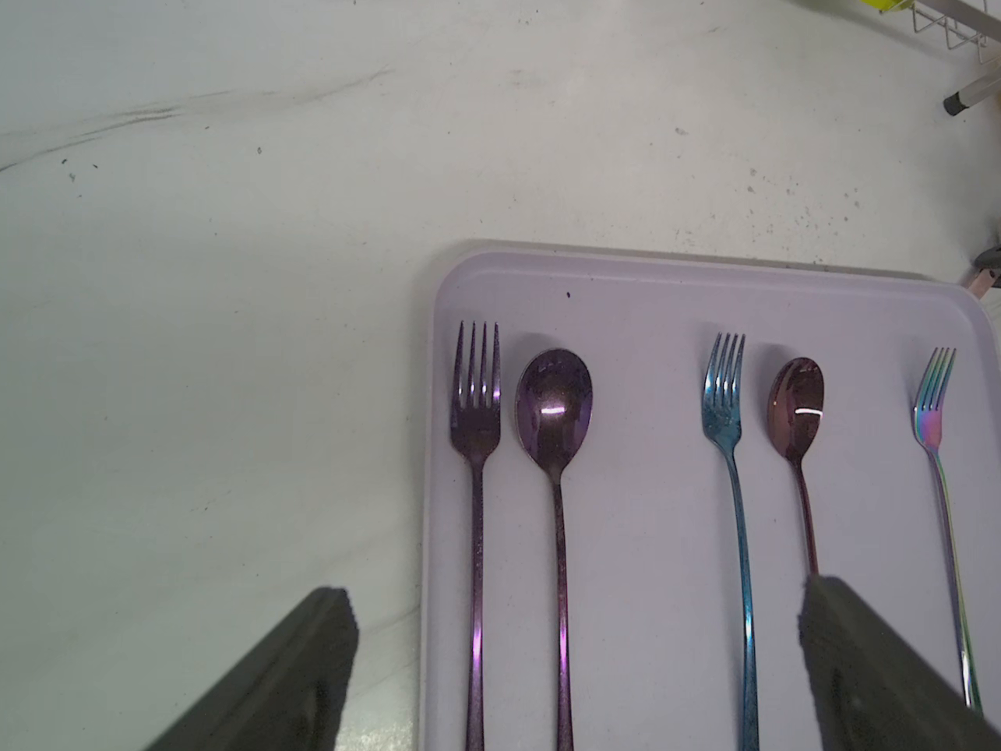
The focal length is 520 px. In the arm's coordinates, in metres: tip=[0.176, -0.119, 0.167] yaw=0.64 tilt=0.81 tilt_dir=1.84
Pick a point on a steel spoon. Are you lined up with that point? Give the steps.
Steel spoon: pixel (554, 397)
Going straight down, the gripper lands at: (420, 519)
Gap right in the image ~ 0.057 m
Gap up in the image ~ 0.050 m
Image right, in the arm's axes = (cos(yaw), sin(yaw)) = (cos(0.64), sin(0.64)) = (0.802, 0.597)
Image up, in the arm's axes = (-sin(yaw), cos(yaw)) = (-0.597, 0.802)
Move = gap right * image right + gap up * image up = 0.057 * (0.802, 0.597) + 0.050 * (-0.597, 0.802) = (0.016, 0.074) m
Goal = tip + move = (0.176, -0.119) + (0.016, 0.074) = (0.192, -0.045) m
Length of the move = sqrt(0.016**2 + 0.074**2) = 0.076 m
Lined up (within 0.02 m)? 0.076 >= 0.02, so no
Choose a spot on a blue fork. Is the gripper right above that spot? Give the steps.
Blue fork: pixel (725, 365)
Going straight down, the gripper lands at: (420, 519)
Gap right in the image ~ 0.169 m
Gap up in the image ~ 0.071 m
Image right, in the arm's axes = (cos(yaw), sin(yaw)) = (cos(0.64), sin(0.64)) = (0.802, 0.597)
Image up, in the arm's axes = (-sin(yaw), cos(yaw)) = (-0.597, 0.802)
Move = gap right * image right + gap up * image up = 0.169 * (0.802, 0.597) + 0.071 * (-0.597, 0.802) = (0.093, 0.158) m
Goal = tip + move = (0.176, -0.119) + (0.093, 0.158) = (0.269, 0.039) m
Length of the move = sqrt(0.093**2 + 0.158**2) = 0.183 m
Lined up (within 0.02 m)? 0.183 >= 0.02, so no
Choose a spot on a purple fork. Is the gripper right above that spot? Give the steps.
Purple fork: pixel (476, 381)
Going straight down, the gripper lands at: (420, 519)
Gap right in the image ~ 0.023 m
Gap up in the image ~ 0.058 m
Image right, in the arm's axes = (cos(yaw), sin(yaw)) = (cos(0.64), sin(0.64)) = (0.802, 0.597)
Image up, in the arm's axes = (-sin(yaw), cos(yaw)) = (-0.597, 0.802)
Move = gap right * image right + gap up * image up = 0.023 * (0.802, 0.597) + 0.058 * (-0.597, 0.802) = (-0.016, 0.060) m
Goal = tip + move = (0.176, -0.119) + (-0.016, 0.060) = (0.160, -0.059) m
Length of the move = sqrt((-0.016)**2 + 0.060**2) = 0.062 m
Lined up (within 0.02 m)? 0.062 >= 0.02, so no
